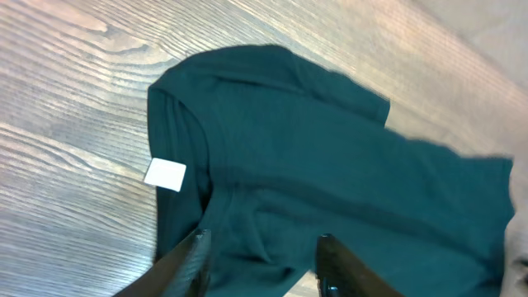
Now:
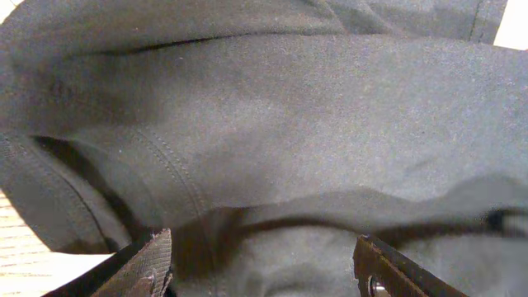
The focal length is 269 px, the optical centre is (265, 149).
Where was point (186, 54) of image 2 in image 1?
[243, 91]
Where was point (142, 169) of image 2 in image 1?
[208, 136]
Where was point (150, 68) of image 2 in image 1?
[226, 93]
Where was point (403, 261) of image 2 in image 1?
on the gripper
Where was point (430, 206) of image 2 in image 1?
[352, 211]
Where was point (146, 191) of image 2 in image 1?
[205, 147]
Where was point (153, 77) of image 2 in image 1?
[226, 97]
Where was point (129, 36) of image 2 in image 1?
[223, 78]
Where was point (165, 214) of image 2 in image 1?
[210, 162]
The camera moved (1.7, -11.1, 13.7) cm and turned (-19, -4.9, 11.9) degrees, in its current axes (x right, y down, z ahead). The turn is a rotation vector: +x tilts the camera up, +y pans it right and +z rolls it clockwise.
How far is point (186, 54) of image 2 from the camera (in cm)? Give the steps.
Match in image 1: (243, 91)
Lens distortion: small
Corrected for the turn = (243, 91) rotated by (19, 4.9, -11.9) degrees = (242, -8)
Parallax in y = -8 - 54 = -62 px
Pixels from centre = -8 - 149 = -157 px
Depth = (focal length * move down - pixels from centre * move ahead) / parallax = (269 * (-11.1) - (-157) * 13.7) / (-62) = (-2985.9 - (-2150.9)) / (-62) = -835 / (-62) = 13.5 cm
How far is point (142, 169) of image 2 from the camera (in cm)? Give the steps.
Match in image 1: (208, 136)
Lens distortion: small
Corrected for the turn = (208, 136) rotated by (19, 4.9, -11.9) degrees = (218, 54)
Parallax in y = 54 - 169 = -115 px
Pixels from centre = 54 - 149 = -95 px
Depth = (focal length * move down - pixels from centre * move ahead) / parallax = (269 * (-11.1) - (-95) * 13.7) / (-115) = (-2985.9 - (-1301.5)) / (-115) = -1684.4 / (-115) = 14.6 cm
